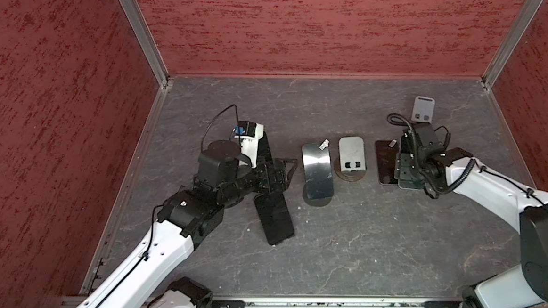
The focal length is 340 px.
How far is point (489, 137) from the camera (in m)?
1.082
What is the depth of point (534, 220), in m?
0.454
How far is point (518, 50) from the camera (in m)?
1.108
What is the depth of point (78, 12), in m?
0.818
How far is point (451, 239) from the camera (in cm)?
87.9
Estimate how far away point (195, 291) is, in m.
0.670
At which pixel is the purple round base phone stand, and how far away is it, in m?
(423, 111), 1.039 m
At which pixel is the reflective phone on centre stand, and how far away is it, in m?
(318, 190), 0.889 m
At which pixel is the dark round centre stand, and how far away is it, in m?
(319, 195), 0.885 m
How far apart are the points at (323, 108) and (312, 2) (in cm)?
34.6
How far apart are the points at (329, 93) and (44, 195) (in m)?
0.823
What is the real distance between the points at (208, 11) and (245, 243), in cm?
68.8
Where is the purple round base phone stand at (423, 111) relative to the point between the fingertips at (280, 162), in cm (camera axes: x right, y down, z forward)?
41.2, -11.5, 26.4
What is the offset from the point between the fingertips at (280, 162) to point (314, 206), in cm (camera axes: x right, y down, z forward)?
7.9, 14.1, 15.2
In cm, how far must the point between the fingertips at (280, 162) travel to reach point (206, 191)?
22.4
